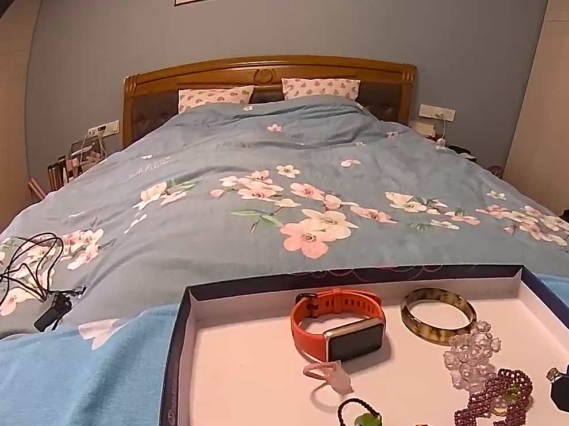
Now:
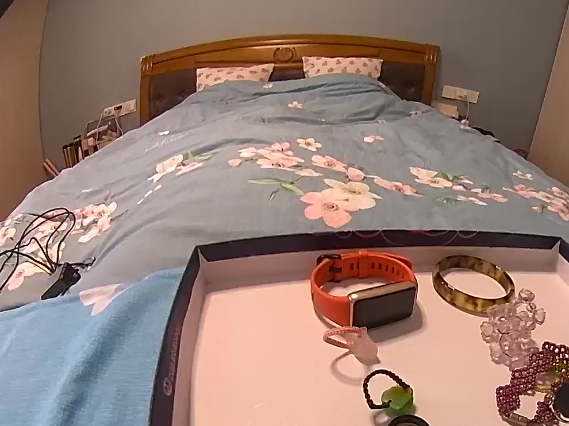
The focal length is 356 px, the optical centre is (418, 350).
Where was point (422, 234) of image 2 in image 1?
[391, 271]
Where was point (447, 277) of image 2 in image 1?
[413, 310]
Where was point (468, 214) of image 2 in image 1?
[439, 240]
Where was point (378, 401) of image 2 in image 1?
[351, 425]
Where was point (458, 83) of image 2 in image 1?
[434, 103]
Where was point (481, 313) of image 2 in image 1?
[445, 343]
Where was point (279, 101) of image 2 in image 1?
[258, 124]
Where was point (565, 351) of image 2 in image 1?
[520, 375]
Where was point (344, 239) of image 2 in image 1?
[319, 278]
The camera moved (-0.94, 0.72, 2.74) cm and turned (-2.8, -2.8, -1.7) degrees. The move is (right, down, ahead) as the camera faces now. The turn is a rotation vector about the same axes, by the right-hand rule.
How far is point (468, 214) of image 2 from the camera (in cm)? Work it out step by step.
In image 1: (439, 240)
Lens distortion: too large to triangulate
Depth by eye ≈ 54.4 cm
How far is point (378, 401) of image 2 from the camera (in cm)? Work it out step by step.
In image 1: (351, 425)
Lens distortion: small
With the camera's turn undone = (351, 425) rotated by (2.8, 2.8, 1.7) degrees = (367, 405)
Disparity in x = 367 − 378 = -11 px
Pixels from centre = 367 − 418 = -51 px
Depth = (focal length × move right − pixels from centre × move ahead) / disparity = (356 × (-0.94) − (-51) × 2.74) / (-11) = (-334.64 − (-139.74)) / (-11) = -194.9 / (-11) = 17.7 cm
